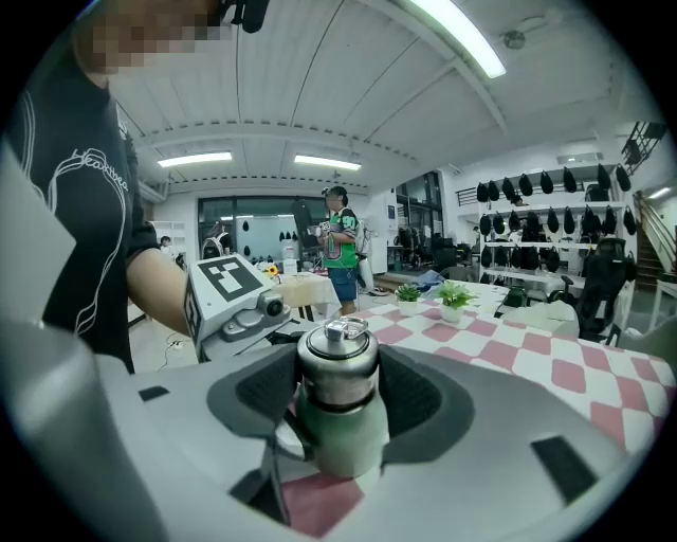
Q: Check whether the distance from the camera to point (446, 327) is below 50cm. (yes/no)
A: yes
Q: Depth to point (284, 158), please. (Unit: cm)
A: 265.1cm
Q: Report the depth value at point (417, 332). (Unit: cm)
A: 32.3cm
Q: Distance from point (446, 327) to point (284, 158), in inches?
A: 138.2in
